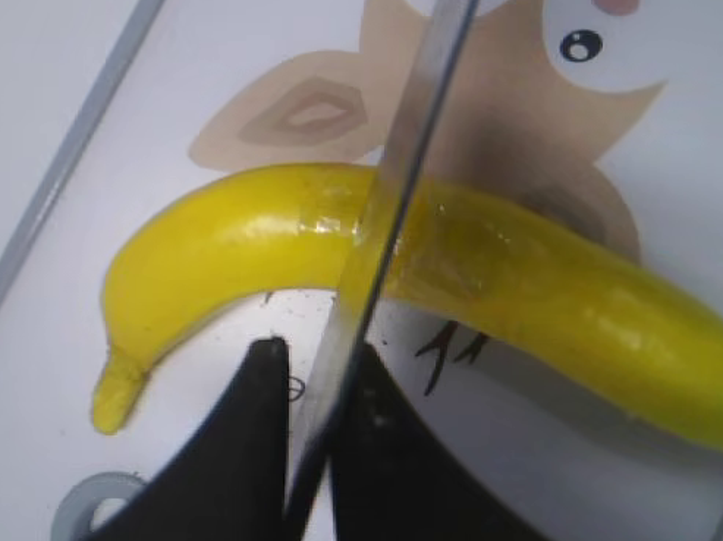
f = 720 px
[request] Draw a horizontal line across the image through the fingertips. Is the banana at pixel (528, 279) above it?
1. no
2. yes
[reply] 2
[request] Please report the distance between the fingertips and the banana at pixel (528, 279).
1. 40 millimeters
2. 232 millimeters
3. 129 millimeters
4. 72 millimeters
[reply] 4
